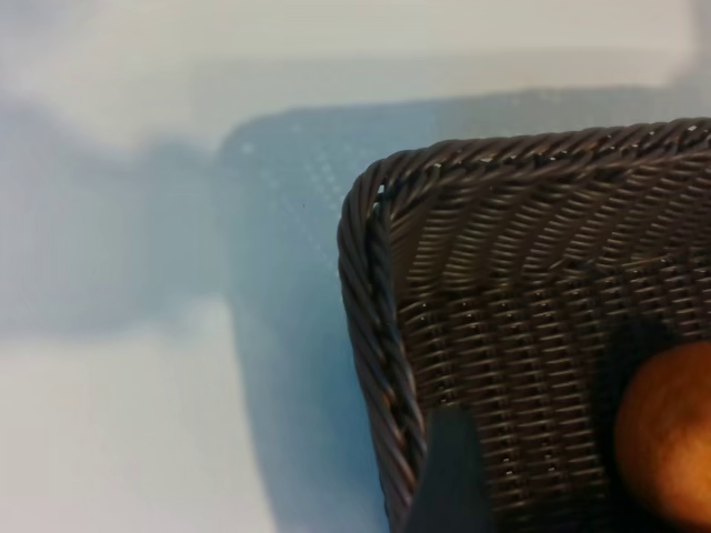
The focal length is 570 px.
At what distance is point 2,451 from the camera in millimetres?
177

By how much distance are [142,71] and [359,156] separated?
3.19 inches

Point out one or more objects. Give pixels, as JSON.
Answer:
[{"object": "basket", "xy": [383, 267]}, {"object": "orange", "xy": [666, 433]}]

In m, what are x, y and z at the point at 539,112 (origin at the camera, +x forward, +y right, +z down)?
(0.228, 0.070, -0.055)

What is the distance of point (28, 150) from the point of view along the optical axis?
19.0 centimetres

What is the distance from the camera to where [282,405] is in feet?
0.660

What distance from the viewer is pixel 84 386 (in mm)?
186

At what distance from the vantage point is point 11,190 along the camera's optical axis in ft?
0.613

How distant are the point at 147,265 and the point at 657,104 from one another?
8.24 inches

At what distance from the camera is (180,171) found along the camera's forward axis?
0.202 metres

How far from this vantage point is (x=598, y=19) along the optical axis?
23.6 cm

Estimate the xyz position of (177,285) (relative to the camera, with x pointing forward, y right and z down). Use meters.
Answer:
(0.197, -0.063, 0.012)

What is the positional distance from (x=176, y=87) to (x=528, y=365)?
156 millimetres

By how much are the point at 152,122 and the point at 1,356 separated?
0.090 m

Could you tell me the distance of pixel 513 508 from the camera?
0.609 ft
